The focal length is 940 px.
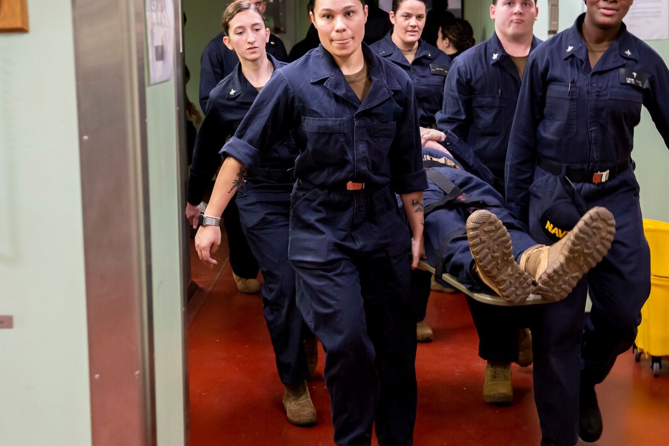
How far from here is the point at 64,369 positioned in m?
2.03

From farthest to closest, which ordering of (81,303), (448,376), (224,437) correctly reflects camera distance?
(448,376), (224,437), (81,303)

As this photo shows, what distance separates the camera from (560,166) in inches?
128

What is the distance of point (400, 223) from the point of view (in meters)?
3.02

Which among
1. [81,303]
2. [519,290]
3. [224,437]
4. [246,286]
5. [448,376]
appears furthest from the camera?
[246,286]

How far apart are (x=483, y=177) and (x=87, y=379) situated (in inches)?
90.2

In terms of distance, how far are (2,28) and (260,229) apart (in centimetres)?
204

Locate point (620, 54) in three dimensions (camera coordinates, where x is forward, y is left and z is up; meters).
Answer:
(3.21, -0.99, 0.58)

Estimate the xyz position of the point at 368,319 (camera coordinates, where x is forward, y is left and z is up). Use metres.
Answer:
(3.08, -0.11, -0.32)

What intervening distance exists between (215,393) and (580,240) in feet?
6.70

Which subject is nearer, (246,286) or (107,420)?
(107,420)

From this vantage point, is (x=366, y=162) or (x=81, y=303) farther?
(x=366, y=162)

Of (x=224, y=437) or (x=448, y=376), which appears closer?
(x=224, y=437)

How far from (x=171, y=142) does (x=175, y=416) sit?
2.25ft

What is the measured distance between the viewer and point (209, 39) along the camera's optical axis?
8.76 metres

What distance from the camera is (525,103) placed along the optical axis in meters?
3.35

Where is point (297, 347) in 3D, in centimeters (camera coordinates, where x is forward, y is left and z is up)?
(388, 15, -52)

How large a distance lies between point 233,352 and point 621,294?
227cm

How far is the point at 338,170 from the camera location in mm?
2891

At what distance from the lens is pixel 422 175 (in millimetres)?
3114

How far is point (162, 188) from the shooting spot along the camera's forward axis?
2.18 meters

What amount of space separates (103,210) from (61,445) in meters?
0.53

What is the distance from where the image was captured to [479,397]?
407cm
